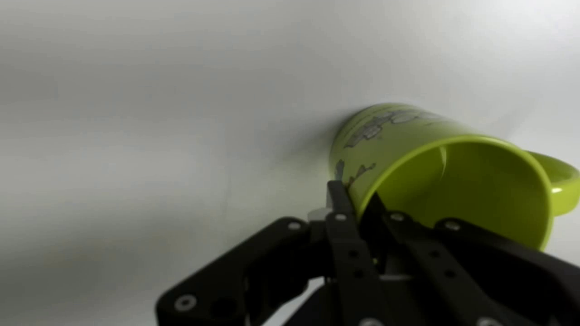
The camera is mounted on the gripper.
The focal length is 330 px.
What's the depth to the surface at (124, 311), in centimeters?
26.7cm

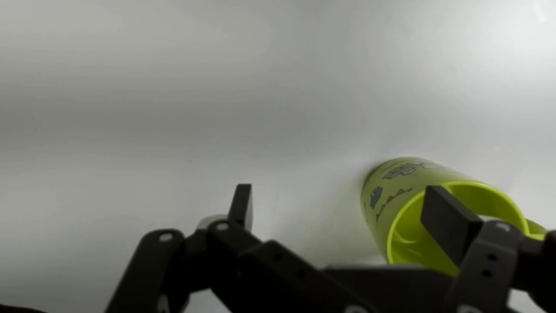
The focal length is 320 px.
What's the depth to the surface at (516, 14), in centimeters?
25.8cm

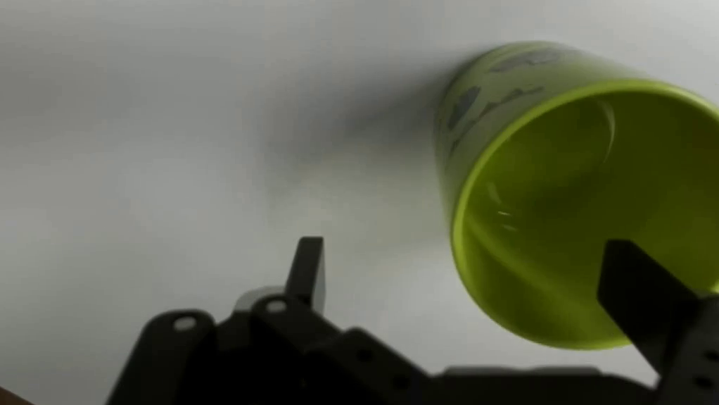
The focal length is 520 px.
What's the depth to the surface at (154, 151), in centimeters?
24.8cm

